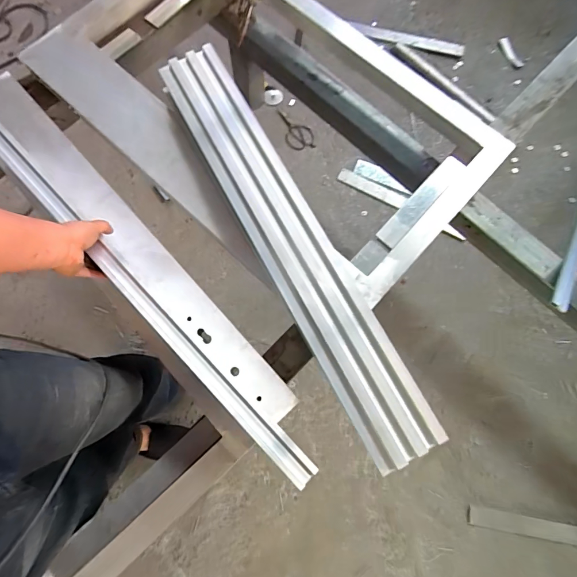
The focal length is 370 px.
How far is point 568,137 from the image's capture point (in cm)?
149.1

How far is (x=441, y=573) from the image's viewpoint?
1.07 metres

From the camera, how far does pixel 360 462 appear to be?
1.14 meters

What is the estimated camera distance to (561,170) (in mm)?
1463

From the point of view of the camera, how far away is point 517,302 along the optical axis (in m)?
1.28

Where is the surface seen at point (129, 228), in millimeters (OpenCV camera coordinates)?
(-341, -128, 782)

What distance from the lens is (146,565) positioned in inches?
41.63

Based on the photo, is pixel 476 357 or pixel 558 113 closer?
pixel 476 357

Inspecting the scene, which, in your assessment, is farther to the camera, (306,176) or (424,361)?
(306,176)

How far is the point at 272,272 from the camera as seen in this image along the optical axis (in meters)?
0.71

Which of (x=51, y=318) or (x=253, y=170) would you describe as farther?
(x=51, y=318)

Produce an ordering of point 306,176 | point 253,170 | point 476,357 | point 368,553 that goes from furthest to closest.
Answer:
1. point 306,176
2. point 476,357
3. point 368,553
4. point 253,170

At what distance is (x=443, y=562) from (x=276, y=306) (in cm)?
90.9

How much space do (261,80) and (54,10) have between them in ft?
3.05

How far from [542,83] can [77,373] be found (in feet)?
4.20

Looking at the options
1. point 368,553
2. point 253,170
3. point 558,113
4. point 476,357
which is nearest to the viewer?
point 253,170

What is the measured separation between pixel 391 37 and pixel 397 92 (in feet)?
3.16

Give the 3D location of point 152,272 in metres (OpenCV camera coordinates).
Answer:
(-0.283, -0.033, 0.762)

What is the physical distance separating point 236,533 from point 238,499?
93 millimetres

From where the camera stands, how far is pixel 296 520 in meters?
1.10

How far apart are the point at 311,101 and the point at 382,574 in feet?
4.65

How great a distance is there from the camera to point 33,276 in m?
1.28

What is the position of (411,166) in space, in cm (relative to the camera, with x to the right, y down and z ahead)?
(34.4, -34.2, 102.6)
